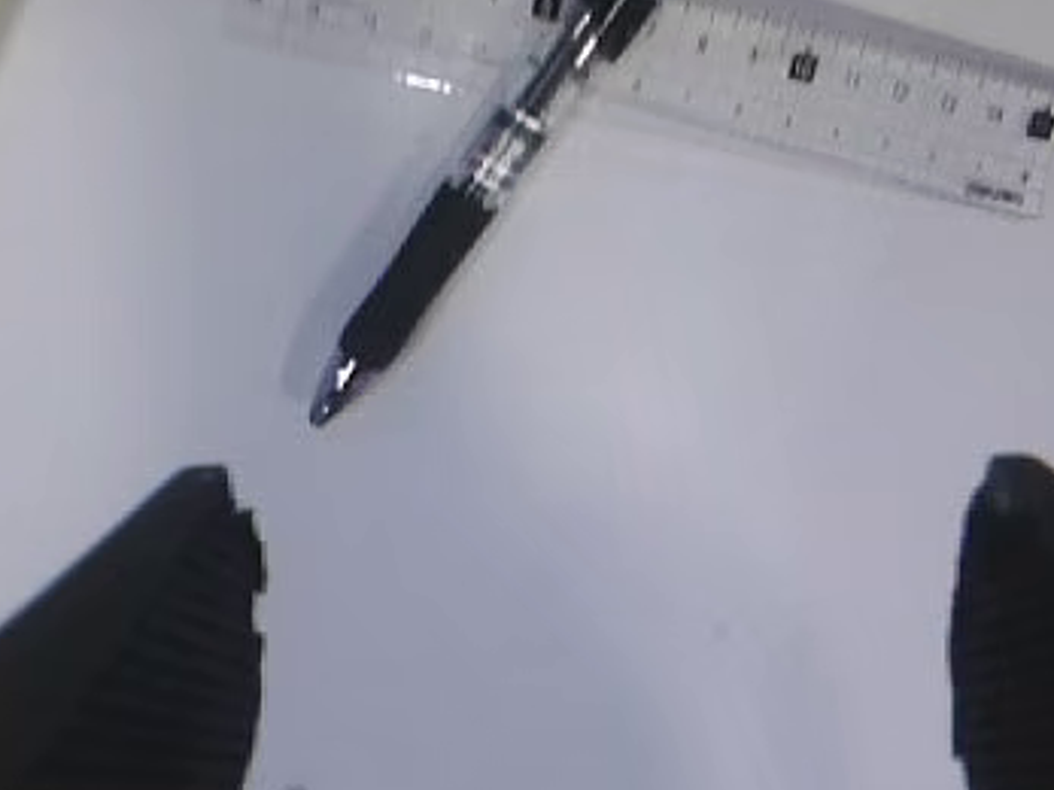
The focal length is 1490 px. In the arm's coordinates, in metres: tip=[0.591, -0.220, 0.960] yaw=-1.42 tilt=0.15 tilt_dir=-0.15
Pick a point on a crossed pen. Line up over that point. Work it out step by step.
Crossed pen: pixel (523, 113)
Going straight down, the gripper lands at: (544, 89)
Offset right in the image ≈ -0.004 m
Offset up in the image ≈ -0.004 m
Image right, in the arm's axes = (cos(yaw), sin(yaw)) = (cos(-1.42), sin(-1.42)) = (0.150, -0.989)
Image up, in the arm's axes = (-sin(yaw), cos(yaw)) = (0.989, 0.150)
Move = offset right × image right + offset up × image up = -0.004 × (0.150, -0.989) + (-0.004) × (0.989, 0.150) = (-0.005, 0.003) m
New position = tip + move = (0.591, -0.220) + (-0.005, 0.003) = (0.586, -0.217) m
Distance to move = √((-0.005)² + 0.003²) = 0.006 m
Lined up already (within 0.02 m)? 0.006 < 0.02, so yes
